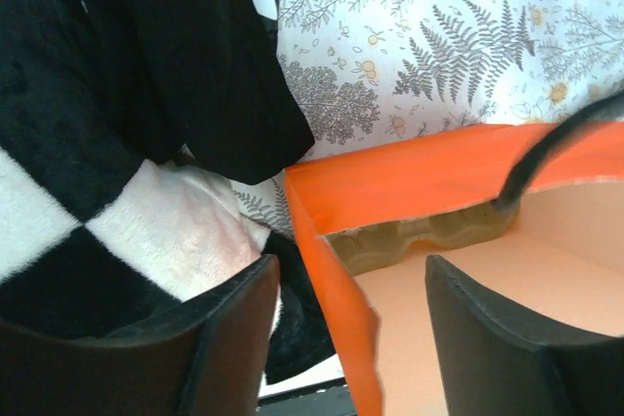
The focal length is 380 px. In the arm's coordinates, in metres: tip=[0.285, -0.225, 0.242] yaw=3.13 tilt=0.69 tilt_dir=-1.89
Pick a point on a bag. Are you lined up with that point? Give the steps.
Bag: pixel (605, 254)
Going straight down, the gripper lands at: (297, 179)
Gap right in the picture ≈ 0.202 m
Gap up in the picture ≈ -0.040 m
Picture right, in the arm's axes = (cos(yaw), sin(yaw)) = (cos(3.13), sin(3.13)) = (-1.000, 0.012)
Picture up, in the arm's axes = (-sin(yaw), cos(yaw)) = (-0.012, -1.000)
Move = gap right * picture right + gap up * picture up = 0.202 * (-1.000, 0.012) + (-0.040) * (-0.012, -1.000) = (-0.202, 0.042) m
New position = tip + move = (0.285, -0.225) + (-0.202, 0.042) = (0.083, -0.183) m
Distance to move = sqrt((-0.202)^2 + 0.042^2) = 0.206 m
Lined up (within 0.02 m)? 0.206 >= 0.02, so no
